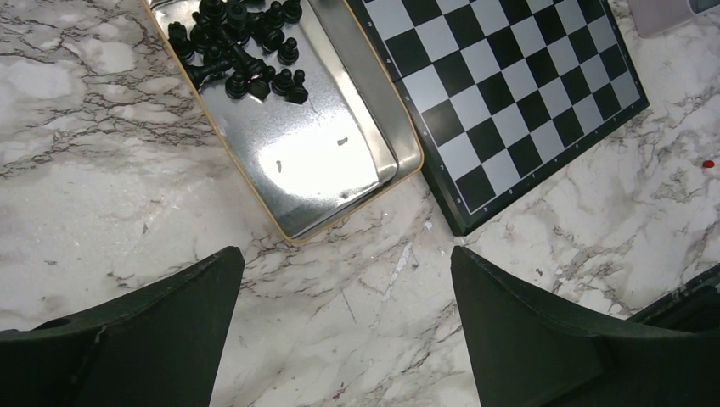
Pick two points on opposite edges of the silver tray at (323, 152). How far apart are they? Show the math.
Real size ≈ 12.4 cm
Edge pixels: (238, 163), (384, 71)
Apparent size = √((384 - 238)² + (163 - 71)²) = 173 px
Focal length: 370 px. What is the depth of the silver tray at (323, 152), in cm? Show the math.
Depth = focal length × real size / apparent size = 370 × 12.4 / 173 = 26.5 cm
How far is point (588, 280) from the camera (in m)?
0.38
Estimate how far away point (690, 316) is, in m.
0.43
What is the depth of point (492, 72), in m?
0.33
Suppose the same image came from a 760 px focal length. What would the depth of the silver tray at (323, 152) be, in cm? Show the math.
Depth = focal length × real size / apparent size = 760 × 12.4 / 173 = 54.5 cm
